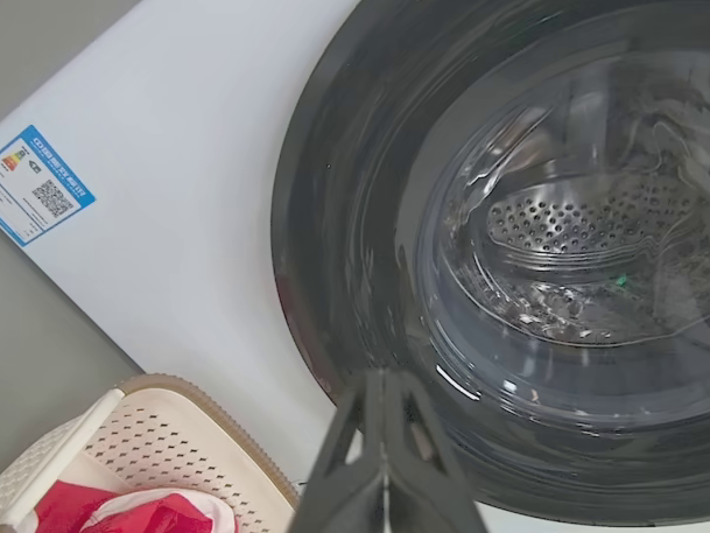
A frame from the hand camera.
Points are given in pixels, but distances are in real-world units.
the point at <683, 376> → the point at <352, 194> length: 31 cm
spatial distance the point at <624, 225> to the point at <55, 530>: 49 cm
viewer distance to the point at <55, 530>: 44 cm
measured distance the point at <471, 149> to the point at <114, 90>: 25 cm
the point at <352, 194> depth estimate: 40 cm
estimated depth of the point at <683, 376>: 45 cm
